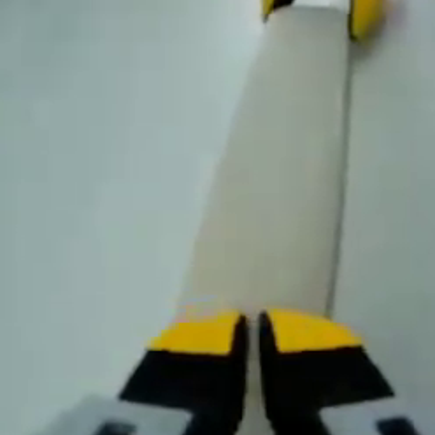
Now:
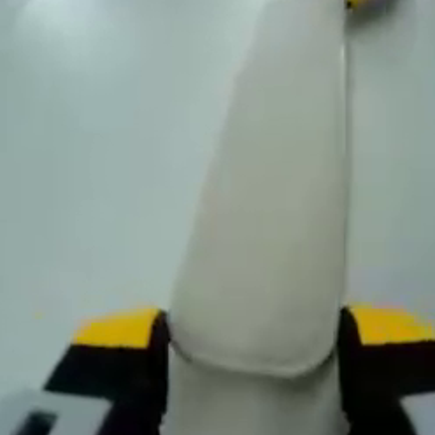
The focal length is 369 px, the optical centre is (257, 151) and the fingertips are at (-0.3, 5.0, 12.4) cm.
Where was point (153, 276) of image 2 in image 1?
[157, 296]
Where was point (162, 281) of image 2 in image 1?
[165, 300]
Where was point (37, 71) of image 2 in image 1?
[33, 90]
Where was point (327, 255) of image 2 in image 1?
[319, 271]
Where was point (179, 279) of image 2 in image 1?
[182, 298]
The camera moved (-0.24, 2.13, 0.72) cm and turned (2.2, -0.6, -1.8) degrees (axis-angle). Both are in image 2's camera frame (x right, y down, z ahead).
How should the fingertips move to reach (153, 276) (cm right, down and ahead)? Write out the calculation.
Match in image 1: (157, 296)
Lens distortion: too large to triangulate
Depth ≈ 14.9 cm
Right of the camera ≈ -4.5 cm
Down from the camera ≈ 5.4 cm
Offset = (right, down, depth) - fingertips = (-4.5, 5.4, 14.9) - (-0.3, 5.0, 12.4) = (-4.2, 0.4, 2.5) cm
Would closing now pinch that exact spot? no
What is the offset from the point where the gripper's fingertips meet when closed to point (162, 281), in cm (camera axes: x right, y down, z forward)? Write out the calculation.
Match in image 1: (165, 300)
Lens distortion: too large to triangulate
Depth ≈ 14.7 cm
Right of the camera ≈ -4.1 cm
Down from the camera ≈ 5.6 cm
Offset = (right, down, depth) - fingertips = (-4.1, 5.6, 14.7) - (-0.3, 5.0, 12.4) = (-3.8, 0.6, 2.3) cm
Would closing now pinch that exact spot? no
